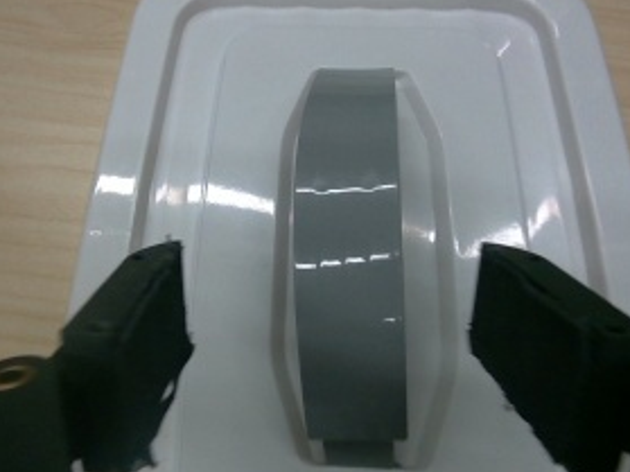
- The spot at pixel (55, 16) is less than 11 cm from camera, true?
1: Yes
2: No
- 2
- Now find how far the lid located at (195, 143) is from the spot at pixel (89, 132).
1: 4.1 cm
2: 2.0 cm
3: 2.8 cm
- 1
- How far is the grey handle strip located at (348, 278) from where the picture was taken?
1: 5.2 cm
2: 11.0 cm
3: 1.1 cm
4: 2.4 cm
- 2
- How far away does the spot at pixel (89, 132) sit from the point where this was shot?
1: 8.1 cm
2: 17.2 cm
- 2
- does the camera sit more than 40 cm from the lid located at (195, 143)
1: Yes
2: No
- 2
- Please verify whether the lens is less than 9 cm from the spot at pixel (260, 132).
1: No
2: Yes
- 1
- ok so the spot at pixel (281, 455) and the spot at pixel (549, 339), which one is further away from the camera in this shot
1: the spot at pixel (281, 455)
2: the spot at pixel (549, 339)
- 1
